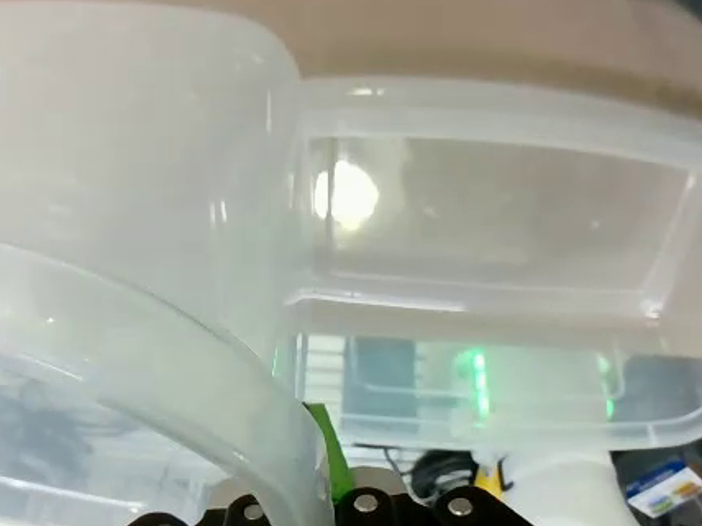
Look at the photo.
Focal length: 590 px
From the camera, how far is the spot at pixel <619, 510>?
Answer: 0.442 m
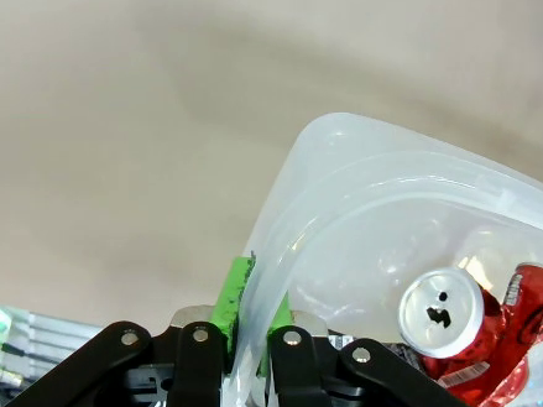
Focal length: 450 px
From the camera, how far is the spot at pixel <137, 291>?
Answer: 0.398 m
